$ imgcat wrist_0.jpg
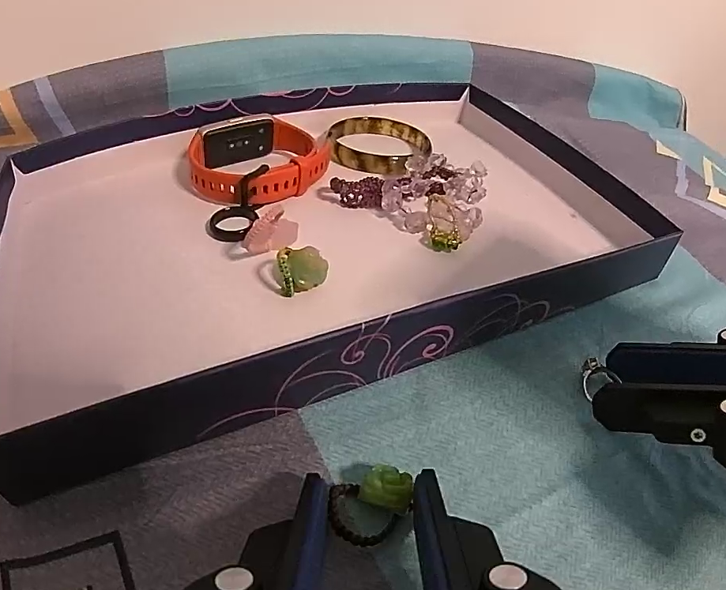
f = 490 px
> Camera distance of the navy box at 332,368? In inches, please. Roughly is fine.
5 in
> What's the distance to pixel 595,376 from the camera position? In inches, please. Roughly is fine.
7 in
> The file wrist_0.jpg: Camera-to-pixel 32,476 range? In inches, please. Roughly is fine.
4 in
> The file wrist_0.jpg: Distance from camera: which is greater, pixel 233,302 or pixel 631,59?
pixel 631,59
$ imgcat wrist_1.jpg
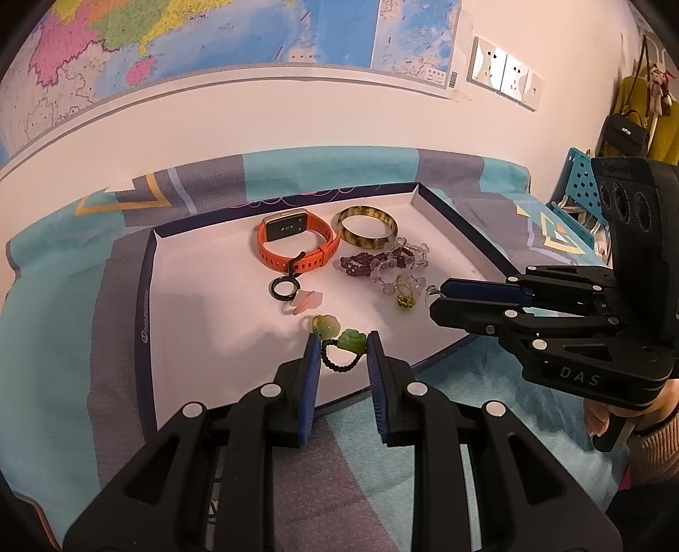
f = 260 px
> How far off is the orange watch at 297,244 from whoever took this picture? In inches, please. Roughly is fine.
9 in
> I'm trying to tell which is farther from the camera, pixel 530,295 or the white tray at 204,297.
the white tray at 204,297
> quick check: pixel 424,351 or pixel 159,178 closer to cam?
pixel 424,351
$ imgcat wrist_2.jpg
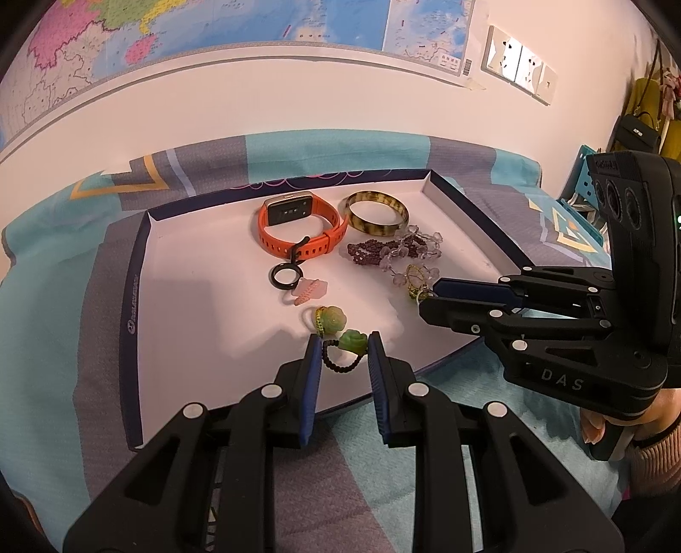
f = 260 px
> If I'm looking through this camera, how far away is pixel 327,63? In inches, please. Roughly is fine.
9 in
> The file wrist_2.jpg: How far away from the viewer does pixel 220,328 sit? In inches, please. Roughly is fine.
6 in
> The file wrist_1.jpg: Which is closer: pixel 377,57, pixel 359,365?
pixel 359,365
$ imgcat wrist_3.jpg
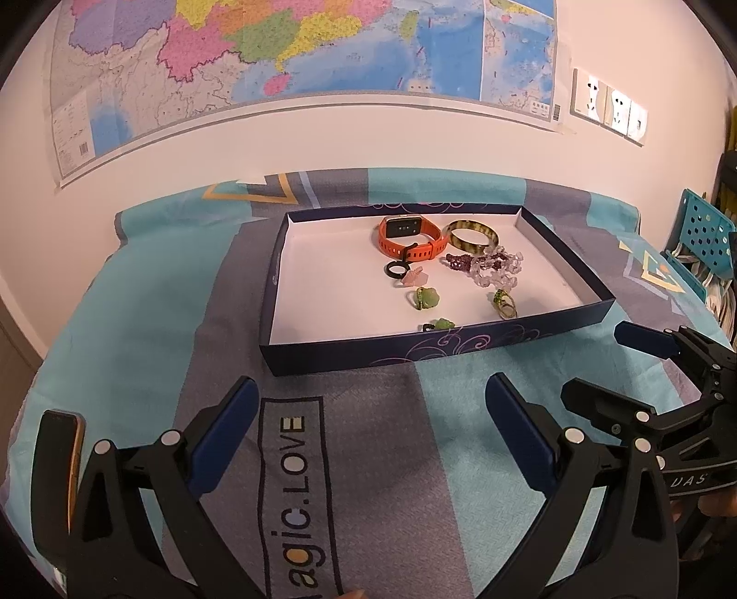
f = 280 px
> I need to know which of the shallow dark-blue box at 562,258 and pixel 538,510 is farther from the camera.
the shallow dark-blue box at 562,258
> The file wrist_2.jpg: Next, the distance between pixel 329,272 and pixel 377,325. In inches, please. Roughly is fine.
2 in
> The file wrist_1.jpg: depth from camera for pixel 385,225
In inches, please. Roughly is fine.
11 in
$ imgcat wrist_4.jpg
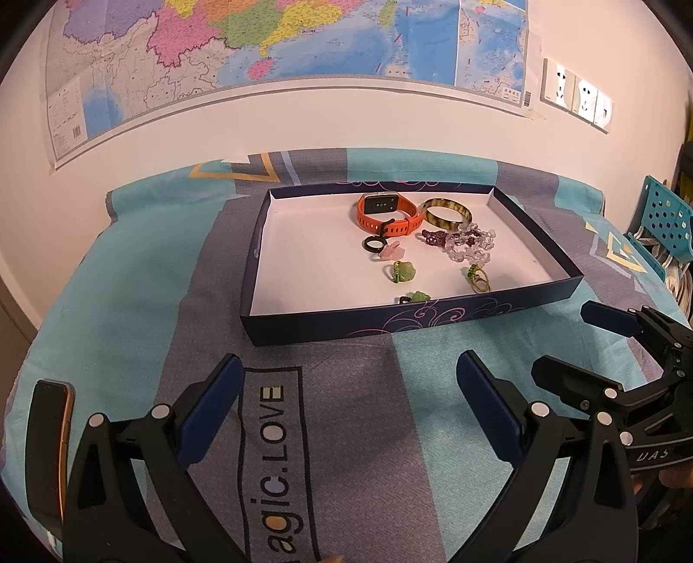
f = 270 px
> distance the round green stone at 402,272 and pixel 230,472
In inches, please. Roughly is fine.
7 in
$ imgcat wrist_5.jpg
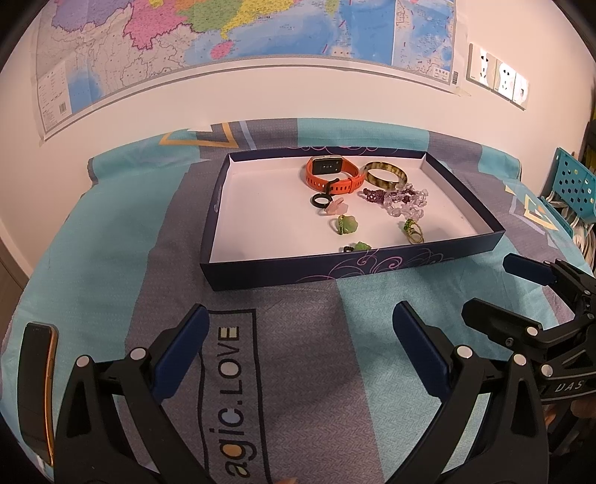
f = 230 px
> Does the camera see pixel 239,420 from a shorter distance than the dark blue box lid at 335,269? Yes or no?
yes
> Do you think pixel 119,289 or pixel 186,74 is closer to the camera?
pixel 119,289
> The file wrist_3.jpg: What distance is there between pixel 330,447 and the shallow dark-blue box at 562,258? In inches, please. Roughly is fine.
12 in
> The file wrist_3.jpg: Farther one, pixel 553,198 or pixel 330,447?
pixel 553,198
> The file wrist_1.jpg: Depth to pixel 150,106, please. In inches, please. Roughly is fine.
7 in
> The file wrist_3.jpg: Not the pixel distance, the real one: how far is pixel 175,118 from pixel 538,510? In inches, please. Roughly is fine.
22 in
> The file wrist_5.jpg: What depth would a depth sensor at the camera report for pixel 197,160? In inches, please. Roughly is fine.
14 in
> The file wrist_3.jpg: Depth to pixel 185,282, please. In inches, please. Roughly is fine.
10 in
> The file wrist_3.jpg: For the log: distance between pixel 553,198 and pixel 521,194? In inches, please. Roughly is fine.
3 in
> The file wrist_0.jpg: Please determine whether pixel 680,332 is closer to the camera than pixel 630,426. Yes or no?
no
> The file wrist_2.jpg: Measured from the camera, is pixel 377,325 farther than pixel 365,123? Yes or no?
no
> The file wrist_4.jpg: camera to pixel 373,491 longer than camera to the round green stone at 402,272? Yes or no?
no
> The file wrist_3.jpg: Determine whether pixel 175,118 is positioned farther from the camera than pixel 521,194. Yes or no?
no
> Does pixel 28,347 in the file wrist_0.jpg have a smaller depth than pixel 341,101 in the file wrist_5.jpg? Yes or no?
yes
